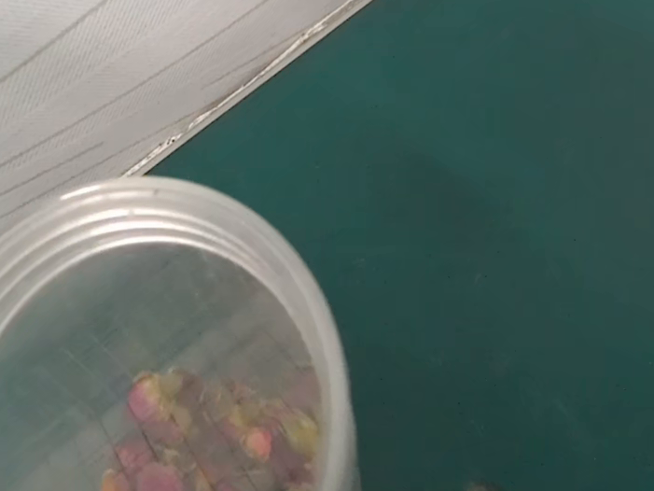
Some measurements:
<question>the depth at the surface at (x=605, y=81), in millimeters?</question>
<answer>250 millimetres</answer>
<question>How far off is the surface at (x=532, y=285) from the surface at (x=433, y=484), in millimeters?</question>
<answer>66 millimetres</answer>
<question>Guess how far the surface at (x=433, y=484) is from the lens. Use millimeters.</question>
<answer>194 millimetres</answer>
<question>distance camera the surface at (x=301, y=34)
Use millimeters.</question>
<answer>323 millimetres</answer>
